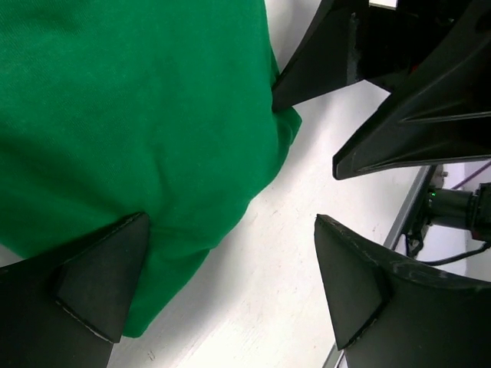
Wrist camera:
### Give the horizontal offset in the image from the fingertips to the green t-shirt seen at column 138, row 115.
Estimate: 4.2 cm to the left.

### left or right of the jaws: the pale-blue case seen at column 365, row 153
I don't see a pale-blue case.

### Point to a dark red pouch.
There isn't a dark red pouch in this view.

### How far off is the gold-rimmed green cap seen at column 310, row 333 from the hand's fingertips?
No gold-rimmed green cap in view, so I can't say.

